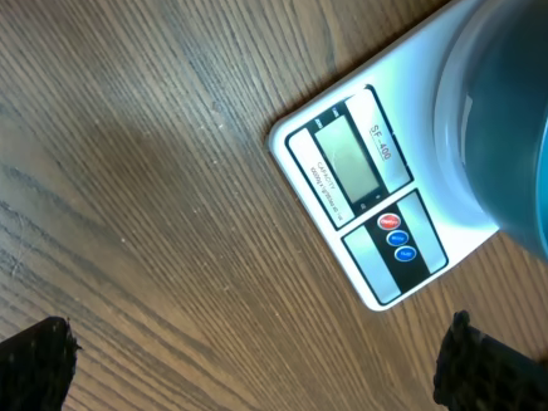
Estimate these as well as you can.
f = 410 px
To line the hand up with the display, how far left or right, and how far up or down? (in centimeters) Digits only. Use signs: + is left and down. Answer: (-4.2, -0.2)
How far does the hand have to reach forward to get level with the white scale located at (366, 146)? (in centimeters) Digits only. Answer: 14.7
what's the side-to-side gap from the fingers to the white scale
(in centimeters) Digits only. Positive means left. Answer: -5.8
